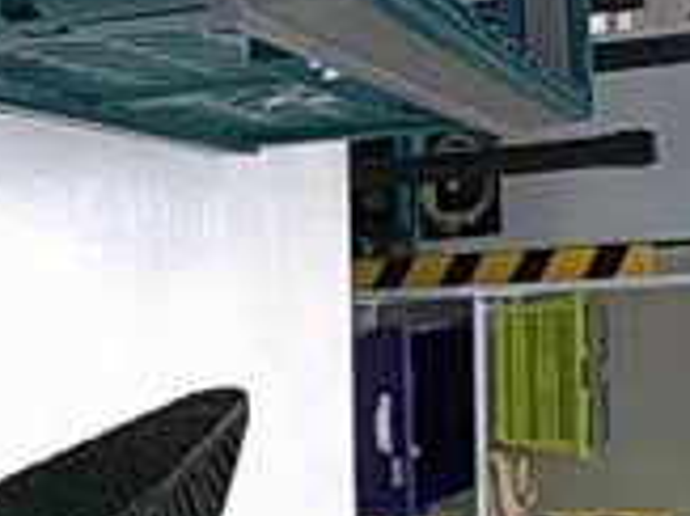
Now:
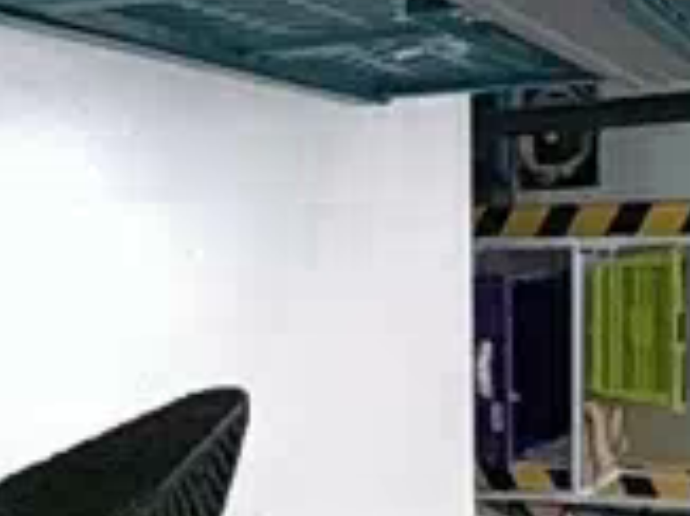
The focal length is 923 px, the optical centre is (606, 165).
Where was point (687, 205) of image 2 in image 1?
[590, 250]
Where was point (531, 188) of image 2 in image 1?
[433, 237]
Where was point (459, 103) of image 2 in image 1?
[335, 152]
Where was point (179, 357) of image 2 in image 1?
[24, 415]
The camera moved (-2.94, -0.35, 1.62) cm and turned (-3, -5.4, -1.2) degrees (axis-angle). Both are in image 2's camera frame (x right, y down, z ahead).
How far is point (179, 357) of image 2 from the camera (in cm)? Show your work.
In image 1: (24, 415)
Lens distortion: too large to triangulate
Depth by eye: about 45.5 cm
